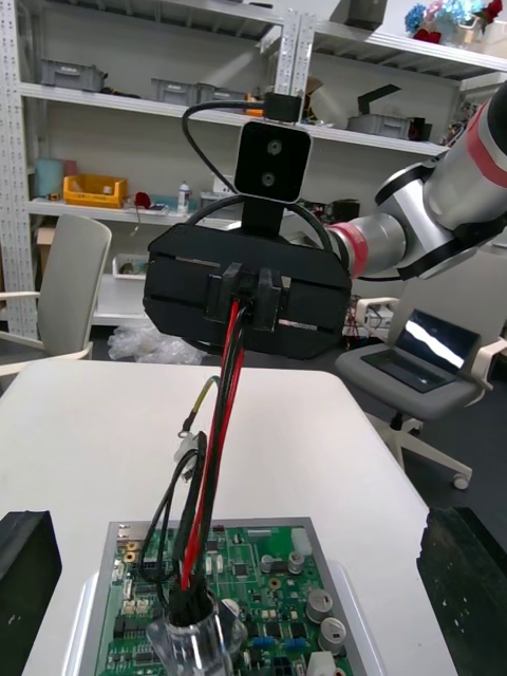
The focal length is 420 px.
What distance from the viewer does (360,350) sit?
1.92m

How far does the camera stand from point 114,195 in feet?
8.00

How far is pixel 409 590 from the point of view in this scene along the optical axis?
0.52 metres

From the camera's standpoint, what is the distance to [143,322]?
2876 millimetres

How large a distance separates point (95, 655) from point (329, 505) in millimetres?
430

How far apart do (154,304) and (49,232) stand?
2.56 meters

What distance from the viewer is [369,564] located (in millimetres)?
550

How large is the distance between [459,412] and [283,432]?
2.00 metres

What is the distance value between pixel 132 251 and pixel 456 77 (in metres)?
2.48

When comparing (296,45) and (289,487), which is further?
(296,45)

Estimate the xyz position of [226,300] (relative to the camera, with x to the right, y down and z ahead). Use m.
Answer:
(-0.010, -0.015, 0.173)

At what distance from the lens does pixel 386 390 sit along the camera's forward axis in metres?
1.61

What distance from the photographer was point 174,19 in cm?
239.7

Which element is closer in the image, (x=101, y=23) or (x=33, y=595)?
(x=33, y=595)

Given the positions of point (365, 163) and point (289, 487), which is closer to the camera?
point (289, 487)

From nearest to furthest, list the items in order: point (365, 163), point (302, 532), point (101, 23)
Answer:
1. point (302, 532)
2. point (101, 23)
3. point (365, 163)

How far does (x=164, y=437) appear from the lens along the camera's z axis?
740 millimetres

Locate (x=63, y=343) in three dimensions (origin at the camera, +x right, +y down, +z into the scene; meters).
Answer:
(-0.517, 0.020, 1.147)

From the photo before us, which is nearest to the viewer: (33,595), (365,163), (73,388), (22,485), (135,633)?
(33,595)

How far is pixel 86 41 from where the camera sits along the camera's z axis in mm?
2456

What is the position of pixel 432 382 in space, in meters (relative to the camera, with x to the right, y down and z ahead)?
(0.744, 0.189, 1.683)

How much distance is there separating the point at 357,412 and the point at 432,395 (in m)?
0.83

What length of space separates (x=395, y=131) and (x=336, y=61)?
23.68 inches
